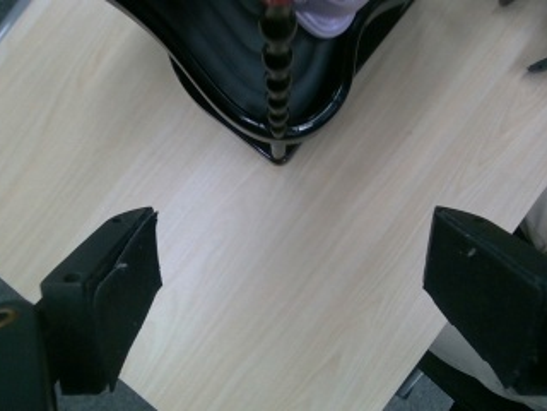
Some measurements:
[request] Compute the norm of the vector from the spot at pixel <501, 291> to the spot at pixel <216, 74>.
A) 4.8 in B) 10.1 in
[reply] B) 10.1 in
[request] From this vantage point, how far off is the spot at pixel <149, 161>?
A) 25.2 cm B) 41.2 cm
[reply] B) 41.2 cm
